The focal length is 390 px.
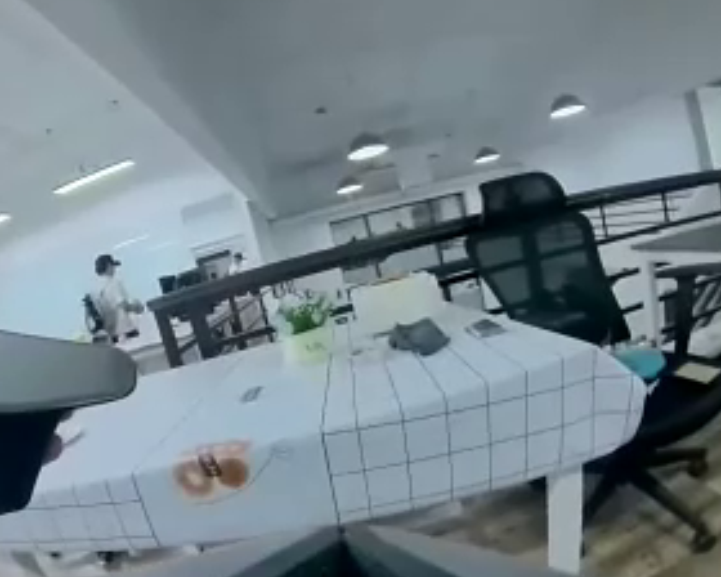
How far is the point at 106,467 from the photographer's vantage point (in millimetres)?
515

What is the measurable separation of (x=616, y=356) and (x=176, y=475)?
1230 mm

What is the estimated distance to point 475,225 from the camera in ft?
4.739

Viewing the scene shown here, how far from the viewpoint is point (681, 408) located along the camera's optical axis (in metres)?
0.761

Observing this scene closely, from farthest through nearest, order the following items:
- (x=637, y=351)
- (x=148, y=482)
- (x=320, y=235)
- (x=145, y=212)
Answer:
1. (x=320, y=235)
2. (x=145, y=212)
3. (x=637, y=351)
4. (x=148, y=482)

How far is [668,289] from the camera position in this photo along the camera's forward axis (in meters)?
1.608

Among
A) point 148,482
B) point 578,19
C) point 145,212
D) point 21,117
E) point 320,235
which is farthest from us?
point 320,235

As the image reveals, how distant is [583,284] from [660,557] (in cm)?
89.8

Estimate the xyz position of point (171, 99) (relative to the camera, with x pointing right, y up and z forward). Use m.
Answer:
(-1.073, 1.112, 2.014)

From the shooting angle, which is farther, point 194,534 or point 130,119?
point 130,119

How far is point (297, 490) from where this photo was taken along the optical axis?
1.681ft

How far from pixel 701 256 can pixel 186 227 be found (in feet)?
18.343

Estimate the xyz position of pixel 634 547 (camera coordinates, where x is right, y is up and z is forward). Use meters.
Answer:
(0.790, -0.711, 0.831)

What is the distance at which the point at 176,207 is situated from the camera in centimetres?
521.7

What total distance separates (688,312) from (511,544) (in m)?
0.906

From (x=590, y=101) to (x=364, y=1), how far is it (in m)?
3.928

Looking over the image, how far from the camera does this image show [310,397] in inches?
25.87

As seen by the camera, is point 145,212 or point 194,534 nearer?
point 194,534

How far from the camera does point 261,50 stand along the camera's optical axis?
3.355m

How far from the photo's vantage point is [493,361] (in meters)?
0.616

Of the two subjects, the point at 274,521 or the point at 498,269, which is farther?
the point at 498,269

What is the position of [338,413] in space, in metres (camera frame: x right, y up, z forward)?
(-0.032, -0.186, 0.559)

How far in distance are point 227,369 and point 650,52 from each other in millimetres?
6174
